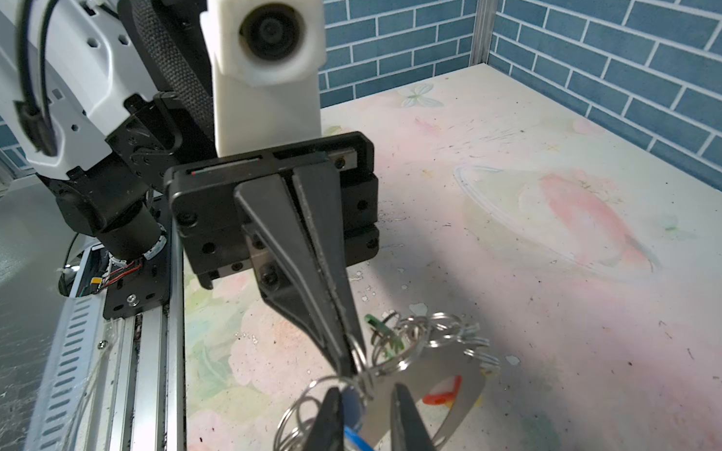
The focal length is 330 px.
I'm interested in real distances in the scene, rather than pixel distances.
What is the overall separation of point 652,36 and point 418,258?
488mm

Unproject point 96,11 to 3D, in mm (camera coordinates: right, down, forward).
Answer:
(-159, -120, 195)

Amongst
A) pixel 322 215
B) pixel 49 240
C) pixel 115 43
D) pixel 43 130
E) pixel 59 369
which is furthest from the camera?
pixel 49 240

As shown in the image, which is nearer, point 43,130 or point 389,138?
point 43,130

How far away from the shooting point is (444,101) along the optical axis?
2.199 feet

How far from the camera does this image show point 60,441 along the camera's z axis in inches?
12.08

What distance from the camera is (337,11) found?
25.39 inches

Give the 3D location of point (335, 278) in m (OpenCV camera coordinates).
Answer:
(-0.009, 0.017, 0.115)

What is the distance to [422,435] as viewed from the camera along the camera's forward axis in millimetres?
72

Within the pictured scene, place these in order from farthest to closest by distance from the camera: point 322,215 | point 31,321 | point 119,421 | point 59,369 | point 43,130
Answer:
1. point 31,321
2. point 59,369
3. point 119,421
4. point 43,130
5. point 322,215

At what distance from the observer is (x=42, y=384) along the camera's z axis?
343 millimetres

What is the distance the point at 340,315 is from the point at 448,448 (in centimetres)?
23.6

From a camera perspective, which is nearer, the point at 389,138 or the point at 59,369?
the point at 59,369

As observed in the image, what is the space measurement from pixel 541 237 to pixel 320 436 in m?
0.425

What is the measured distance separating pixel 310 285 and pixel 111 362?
0.361 m

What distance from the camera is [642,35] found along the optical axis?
1.634 ft

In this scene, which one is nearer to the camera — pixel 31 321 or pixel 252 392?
pixel 252 392

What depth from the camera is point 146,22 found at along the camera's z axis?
0.155 metres

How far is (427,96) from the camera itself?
688 millimetres

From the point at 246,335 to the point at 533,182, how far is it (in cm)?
43.8

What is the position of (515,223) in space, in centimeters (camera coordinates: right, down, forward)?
(20.7, -0.3, 43.8)

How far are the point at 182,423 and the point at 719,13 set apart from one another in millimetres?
768

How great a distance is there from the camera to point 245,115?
13.2cm
